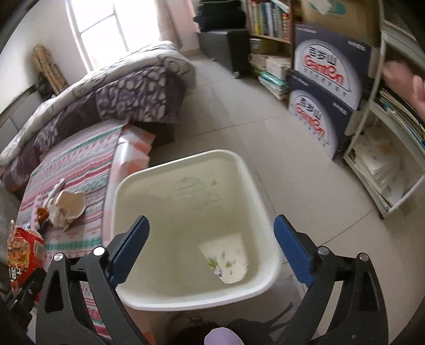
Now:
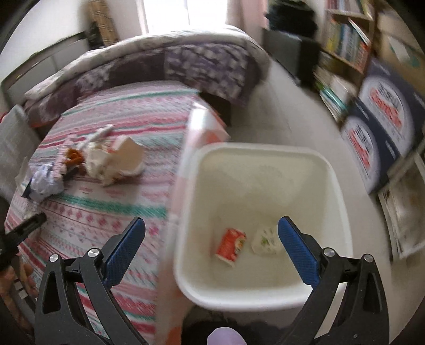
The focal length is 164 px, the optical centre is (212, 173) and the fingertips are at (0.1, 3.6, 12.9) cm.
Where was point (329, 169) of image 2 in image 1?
[237, 160]
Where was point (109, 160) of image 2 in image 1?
[59, 212]
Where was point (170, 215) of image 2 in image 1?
[103, 242]
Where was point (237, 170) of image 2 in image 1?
[159, 189]
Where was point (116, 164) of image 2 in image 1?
[65, 213]
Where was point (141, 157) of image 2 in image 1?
[82, 202]
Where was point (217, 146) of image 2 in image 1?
[130, 176]
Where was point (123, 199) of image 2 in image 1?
[77, 237]
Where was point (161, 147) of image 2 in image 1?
[94, 189]
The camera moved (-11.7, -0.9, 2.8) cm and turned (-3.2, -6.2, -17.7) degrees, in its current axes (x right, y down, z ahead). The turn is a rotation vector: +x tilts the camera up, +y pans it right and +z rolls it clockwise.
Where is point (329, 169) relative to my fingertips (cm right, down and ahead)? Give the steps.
In image 1: (237, 160)
Lens distortion: too large to triangulate
Depth ~ 21.9 cm
Right of the camera ~ 19.1 cm
Down from the camera ~ -0.8 cm
From the fingertips = (right, down, depth) - fingertips = (19.1, -0.8, 21.9) - (0.1, 3.6, 12.9) = (19.0, -4.4, 9.0) cm
Would the fingertips close on that exact spot? no
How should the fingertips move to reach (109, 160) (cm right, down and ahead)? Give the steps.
In image 1: (59, 212)
Lens distortion: too large to triangulate
Depth ~ 19.5 cm
Right of the camera ~ -14.3 cm
Down from the camera ~ -1.8 cm
From the fingertips = (right, down, depth) - fingertips = (-14.3, -1.8, 19.5) - (0.1, 3.6, 12.9) = (-14.4, -5.4, 6.6) cm
Would the fingertips close on that exact spot? no
